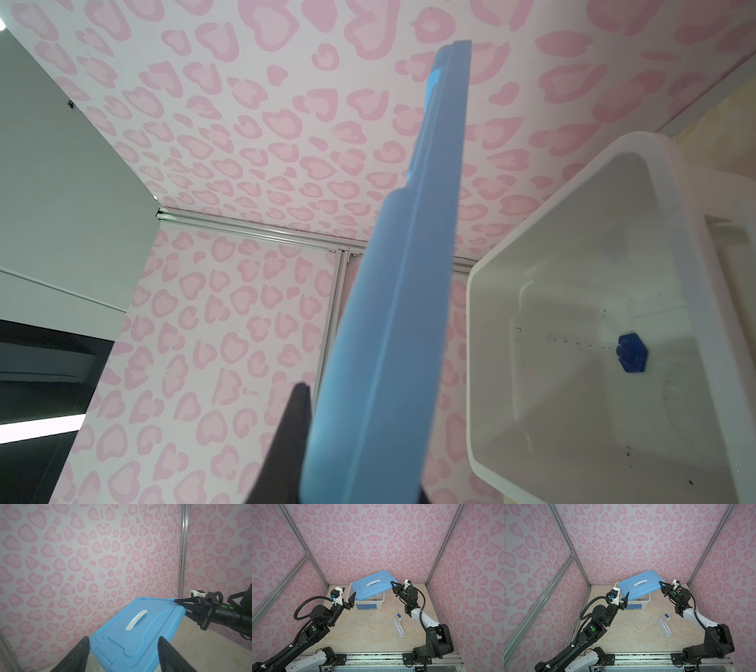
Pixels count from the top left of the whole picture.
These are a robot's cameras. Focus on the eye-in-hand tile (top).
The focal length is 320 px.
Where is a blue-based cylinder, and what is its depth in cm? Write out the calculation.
Pixel: (631, 352)
Edge pixels: (633, 332), (633, 372)
Apparent span = 372 - 332 = 40 px
True span ≈ 4.4 cm
Distance from the camera = focal length * true span / apparent span = 320 * 4.4 / 40 = 35.2 cm
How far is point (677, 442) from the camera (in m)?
0.31
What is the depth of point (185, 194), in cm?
86.5
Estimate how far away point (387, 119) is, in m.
0.50
